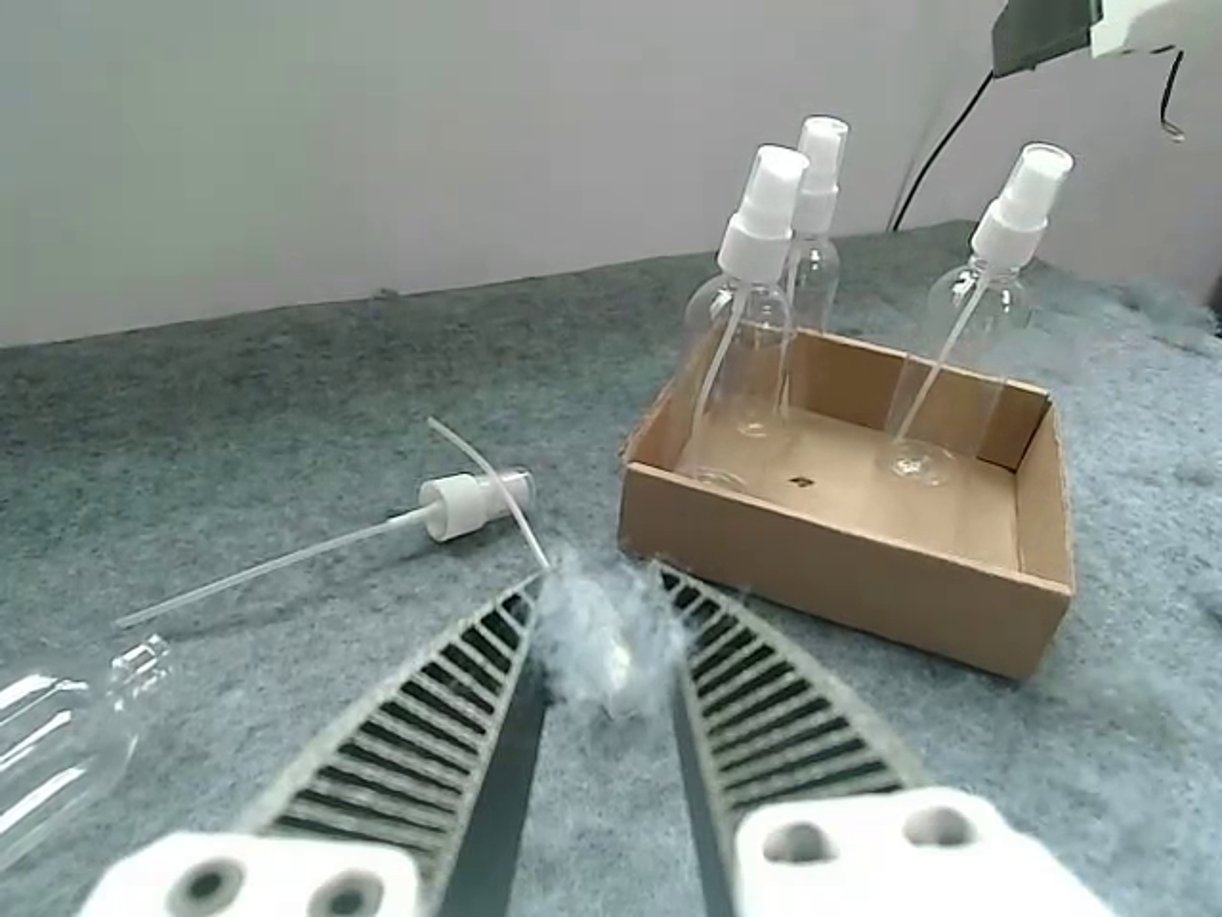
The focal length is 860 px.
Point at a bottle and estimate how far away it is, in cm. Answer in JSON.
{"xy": [940, 415], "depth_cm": 37.2}
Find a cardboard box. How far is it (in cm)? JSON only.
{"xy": [957, 568], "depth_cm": 28.0}
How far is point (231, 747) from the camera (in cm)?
24.5
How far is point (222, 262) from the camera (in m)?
0.438
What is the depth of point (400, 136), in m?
0.450
